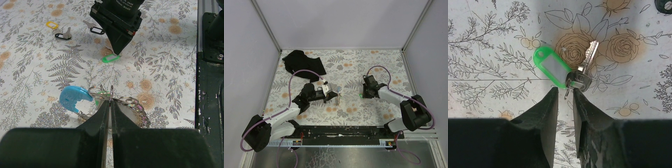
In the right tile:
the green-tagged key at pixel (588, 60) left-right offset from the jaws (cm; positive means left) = -2
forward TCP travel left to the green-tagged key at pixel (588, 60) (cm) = 2
